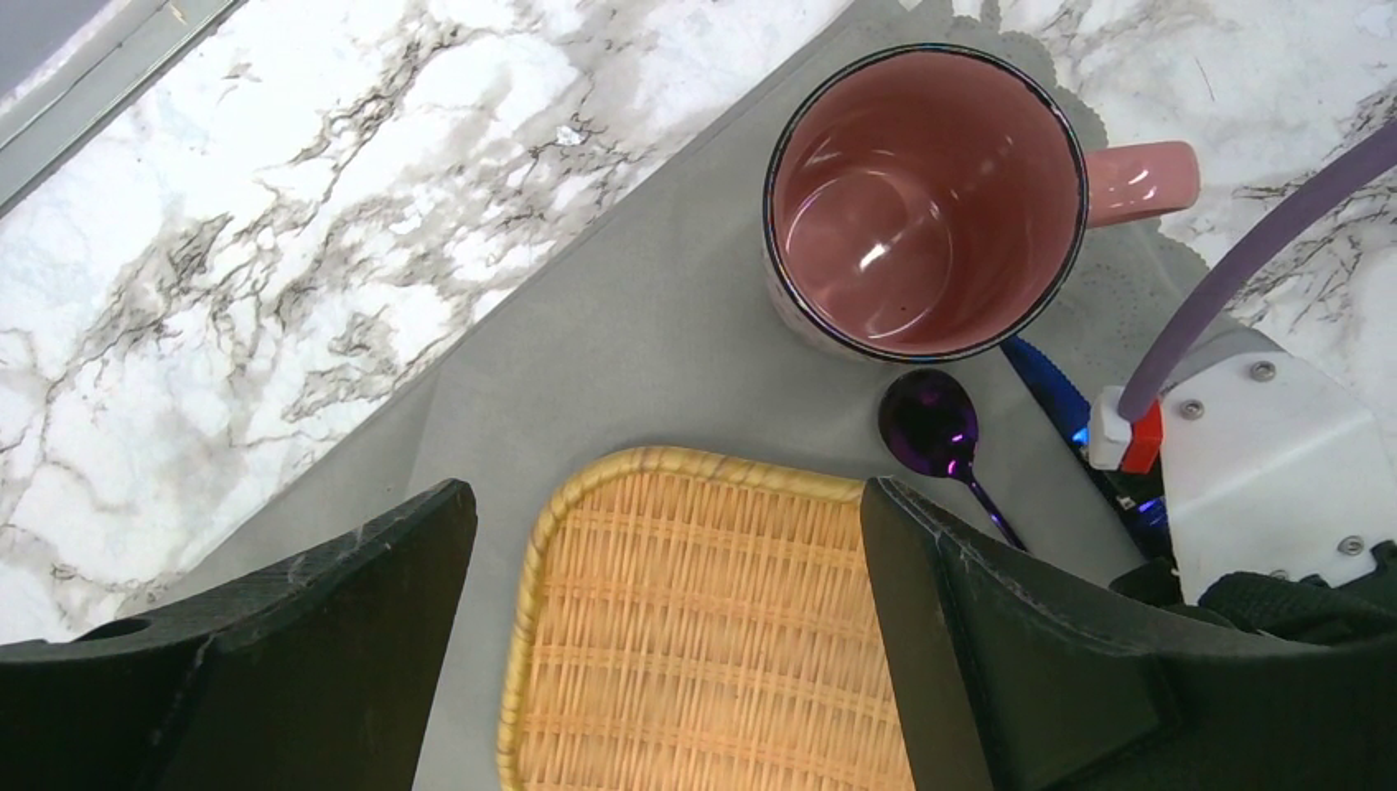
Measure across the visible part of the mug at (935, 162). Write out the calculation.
Real size: about 8.3 cm
Edges: (860, 60), (1042, 308)
Size in pixels = sqrt((1042 - 860)^2 + (308 - 60)^2) = 308 px
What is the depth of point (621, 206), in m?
0.320
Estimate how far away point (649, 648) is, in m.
0.323
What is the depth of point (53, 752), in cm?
5.4
